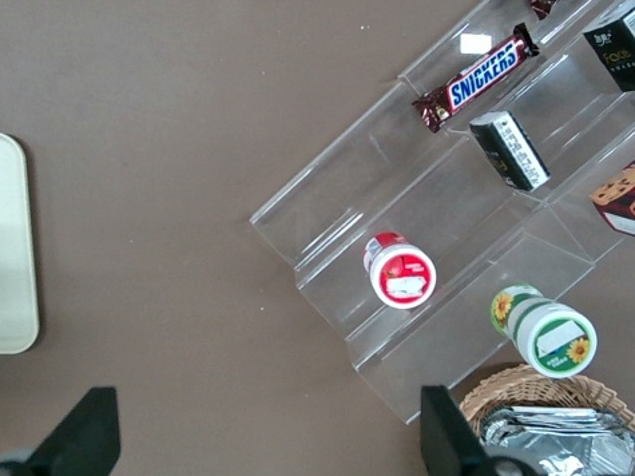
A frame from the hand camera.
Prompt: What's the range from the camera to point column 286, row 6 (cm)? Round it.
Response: 56

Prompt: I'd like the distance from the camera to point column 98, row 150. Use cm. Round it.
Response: 59

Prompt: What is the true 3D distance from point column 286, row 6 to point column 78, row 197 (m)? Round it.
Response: 0.32

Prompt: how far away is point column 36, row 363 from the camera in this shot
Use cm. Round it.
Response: 64

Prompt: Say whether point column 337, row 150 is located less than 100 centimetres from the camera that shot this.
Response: yes

